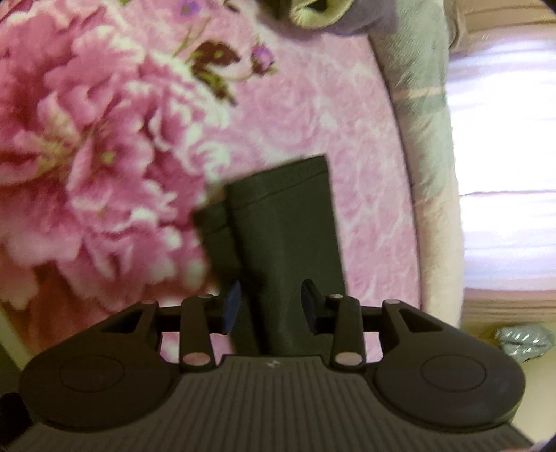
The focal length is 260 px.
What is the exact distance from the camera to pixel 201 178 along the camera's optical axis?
0.179 m

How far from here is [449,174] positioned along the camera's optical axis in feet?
2.078

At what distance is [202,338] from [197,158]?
137mm

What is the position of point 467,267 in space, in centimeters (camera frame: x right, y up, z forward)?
(152.2, -35.7, 159.6)

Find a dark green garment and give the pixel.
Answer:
[285, 226]

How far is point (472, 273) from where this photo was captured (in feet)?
5.159

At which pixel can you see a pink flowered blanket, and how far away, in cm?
(87, 156), 11.8 cm

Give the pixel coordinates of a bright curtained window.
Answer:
[503, 138]

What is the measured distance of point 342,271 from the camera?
30.1 centimetres

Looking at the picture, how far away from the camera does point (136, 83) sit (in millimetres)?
138

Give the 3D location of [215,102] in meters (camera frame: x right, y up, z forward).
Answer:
(-0.045, 0.095, 0.187)

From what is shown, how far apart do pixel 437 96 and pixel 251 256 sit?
69.2cm

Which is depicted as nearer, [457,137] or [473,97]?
[473,97]

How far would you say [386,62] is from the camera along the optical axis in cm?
50.2

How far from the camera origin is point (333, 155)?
31.8 cm

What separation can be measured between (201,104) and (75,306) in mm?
163

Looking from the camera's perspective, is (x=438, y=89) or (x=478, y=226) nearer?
(x=438, y=89)

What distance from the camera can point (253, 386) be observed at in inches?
1.99

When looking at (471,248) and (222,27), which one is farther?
(471,248)
